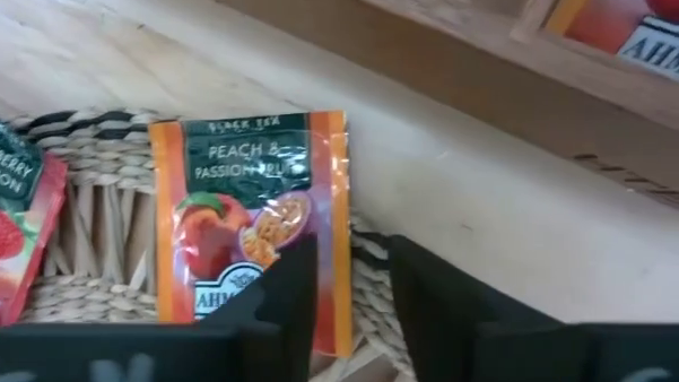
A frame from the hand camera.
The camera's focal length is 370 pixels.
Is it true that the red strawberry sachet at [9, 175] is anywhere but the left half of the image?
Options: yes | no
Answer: no
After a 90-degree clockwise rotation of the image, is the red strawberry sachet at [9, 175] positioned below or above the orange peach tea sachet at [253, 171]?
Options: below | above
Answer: above
